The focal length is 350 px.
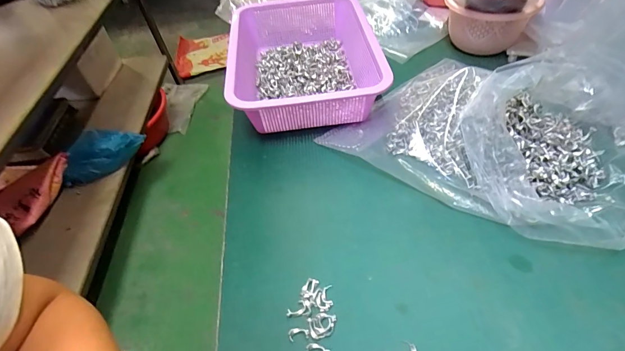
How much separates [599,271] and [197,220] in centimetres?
118.7

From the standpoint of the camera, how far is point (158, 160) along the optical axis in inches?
57.87

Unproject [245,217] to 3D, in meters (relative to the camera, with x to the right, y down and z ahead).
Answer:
(-0.082, 0.051, 0.421)

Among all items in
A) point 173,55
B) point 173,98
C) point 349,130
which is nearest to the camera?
point 349,130

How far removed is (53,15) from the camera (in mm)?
1161

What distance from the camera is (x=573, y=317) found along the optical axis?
1.066 ft

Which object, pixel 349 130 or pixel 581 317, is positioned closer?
pixel 581 317

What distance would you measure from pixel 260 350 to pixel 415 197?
0.793 ft

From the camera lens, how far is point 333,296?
350mm

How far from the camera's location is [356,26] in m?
0.60

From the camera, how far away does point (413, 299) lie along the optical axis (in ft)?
1.13

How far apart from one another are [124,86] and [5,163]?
0.50m

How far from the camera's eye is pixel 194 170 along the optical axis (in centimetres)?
144.0

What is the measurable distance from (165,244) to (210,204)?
216 mm

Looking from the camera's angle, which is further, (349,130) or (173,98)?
(173,98)

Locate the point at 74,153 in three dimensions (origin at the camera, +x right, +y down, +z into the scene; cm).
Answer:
(-77.2, -7.2, 111.8)

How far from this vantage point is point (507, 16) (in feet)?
1.70

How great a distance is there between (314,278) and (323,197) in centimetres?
10.6

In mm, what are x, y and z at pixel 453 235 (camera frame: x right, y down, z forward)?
(156, 66, 385)

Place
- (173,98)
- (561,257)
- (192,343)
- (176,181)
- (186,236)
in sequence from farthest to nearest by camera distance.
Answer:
(173,98)
(176,181)
(186,236)
(192,343)
(561,257)

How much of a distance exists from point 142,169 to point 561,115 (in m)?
1.42

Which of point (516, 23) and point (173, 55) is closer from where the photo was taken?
point (516, 23)

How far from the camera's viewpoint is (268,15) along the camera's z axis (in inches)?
24.88
